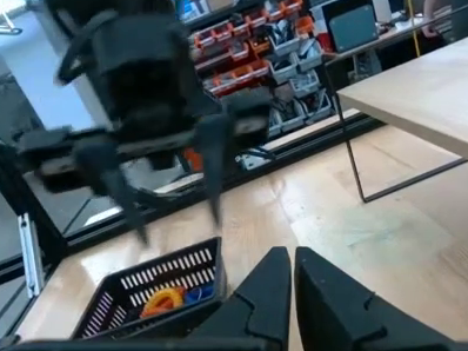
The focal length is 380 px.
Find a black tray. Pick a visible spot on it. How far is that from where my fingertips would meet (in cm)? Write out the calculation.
Where the fingertips would meet: pixel (289, 261), depth: about 10.9 cm
Black tray: pixel (188, 269), depth: about 44.5 cm
Forward = object depth - fingertip depth = 44.5 - 10.9 = 33.6 cm
Right of the fingertips: about -8.5 cm
Down from the fingertips: about 6.7 cm
Total distance = sqrt(forward^2 + right^2 + down^2) = sqrt(33.6^2 + (-8.5)^2 + 6.7^2) = 35.3 cm
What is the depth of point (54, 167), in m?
0.27
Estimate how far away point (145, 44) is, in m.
0.24
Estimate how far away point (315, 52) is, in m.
2.12
